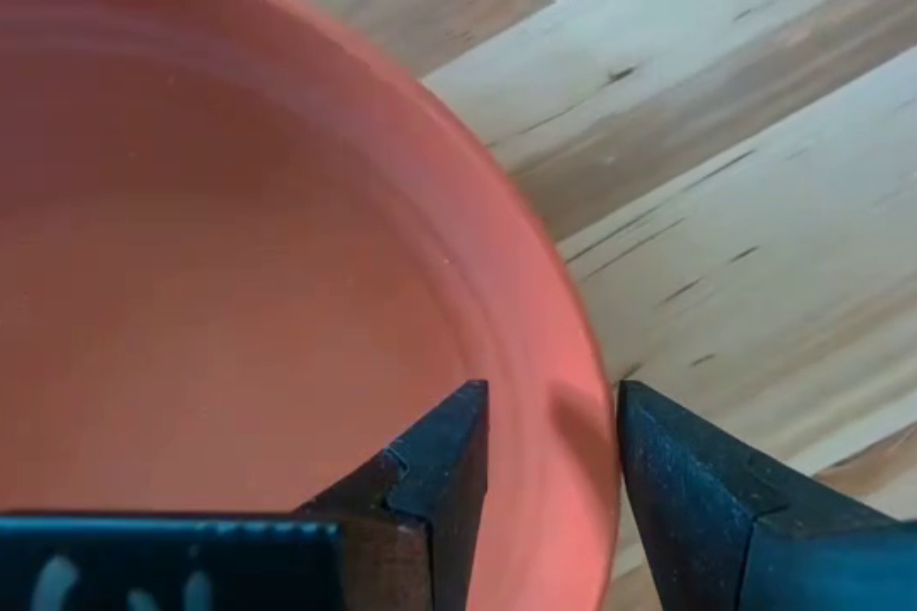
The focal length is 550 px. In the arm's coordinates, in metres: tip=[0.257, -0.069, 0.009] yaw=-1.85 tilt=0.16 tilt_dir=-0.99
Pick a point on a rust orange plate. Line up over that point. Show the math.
Rust orange plate: pixel (218, 291)
Spot straight below the gripper: (560, 405)
Offset right in the image ~ -0.072 m
Offset up in the image ~ 0.021 m
Image right, in the arm's axes = (cos(yaw), sin(yaw)) = (cos(-1.85), sin(-1.85)) = (-0.276, -0.961)
Image up, in the arm's axes = (-sin(yaw), cos(yaw)) = (0.961, -0.276)
Move = offset right * image right + offset up * image up = -0.072 * (-0.276, -0.961) + 0.021 * (0.961, -0.276) = (0.040, 0.063) m
Target = tip + move = (0.257, -0.069) + (0.040, 0.063) = (0.297, -0.006) m
Distance to move = sqrt(0.040**2 + 0.063**2) = 0.075 m
Lined up before the move (within 0.02 m)? 0.075 >= 0.02, so no
